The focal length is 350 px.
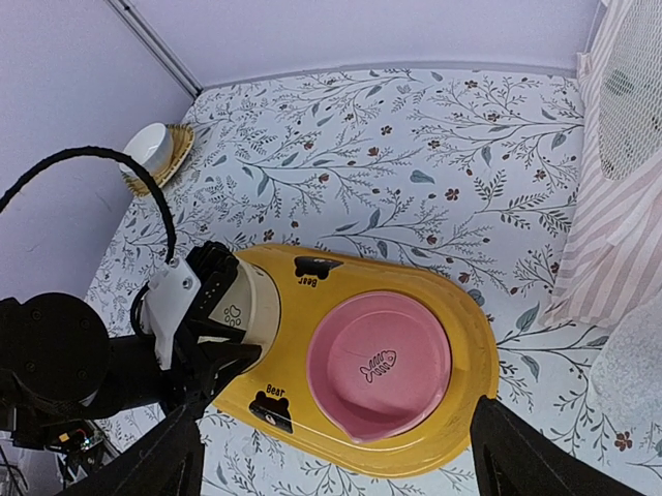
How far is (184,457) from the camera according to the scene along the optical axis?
0.264 ft

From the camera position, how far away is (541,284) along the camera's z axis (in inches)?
11.76

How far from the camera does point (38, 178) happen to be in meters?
0.51

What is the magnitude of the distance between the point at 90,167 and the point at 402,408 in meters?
0.73

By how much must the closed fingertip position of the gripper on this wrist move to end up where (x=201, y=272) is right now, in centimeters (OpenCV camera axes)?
(-8.8, -3.5, 12.8)

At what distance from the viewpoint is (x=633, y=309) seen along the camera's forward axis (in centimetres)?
19.3

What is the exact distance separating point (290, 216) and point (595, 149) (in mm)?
366

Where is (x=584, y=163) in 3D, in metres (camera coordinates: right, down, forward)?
(0.255, -0.083, 0.287)

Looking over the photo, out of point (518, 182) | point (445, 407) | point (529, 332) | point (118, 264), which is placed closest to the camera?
point (445, 407)

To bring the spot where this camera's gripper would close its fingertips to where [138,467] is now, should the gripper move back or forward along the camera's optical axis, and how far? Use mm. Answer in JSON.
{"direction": "back", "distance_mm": 35}

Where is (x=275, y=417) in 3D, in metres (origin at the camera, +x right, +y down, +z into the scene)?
(-0.053, 0.161, 0.300)

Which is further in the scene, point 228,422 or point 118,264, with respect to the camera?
point 118,264

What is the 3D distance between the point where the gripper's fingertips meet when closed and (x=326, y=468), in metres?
0.26

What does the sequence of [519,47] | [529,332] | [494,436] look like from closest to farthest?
[494,436] → [529,332] → [519,47]

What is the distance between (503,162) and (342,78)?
0.32 meters

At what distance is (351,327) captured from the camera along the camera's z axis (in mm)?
330

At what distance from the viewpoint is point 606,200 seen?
0.22 metres

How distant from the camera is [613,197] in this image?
206mm

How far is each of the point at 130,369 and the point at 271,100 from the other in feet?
1.73

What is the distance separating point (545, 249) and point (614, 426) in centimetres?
18.7

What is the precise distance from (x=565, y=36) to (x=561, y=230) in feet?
0.96

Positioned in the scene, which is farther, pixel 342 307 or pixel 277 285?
pixel 277 285

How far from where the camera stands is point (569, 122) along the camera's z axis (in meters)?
0.36

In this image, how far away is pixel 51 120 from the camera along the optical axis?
0.51 meters

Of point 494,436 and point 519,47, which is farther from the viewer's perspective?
point 519,47

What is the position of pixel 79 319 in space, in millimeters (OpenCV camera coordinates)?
(-131, 38, 147)

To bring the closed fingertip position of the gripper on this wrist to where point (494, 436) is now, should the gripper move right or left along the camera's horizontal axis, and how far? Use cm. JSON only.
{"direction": "right", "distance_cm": 4.2}
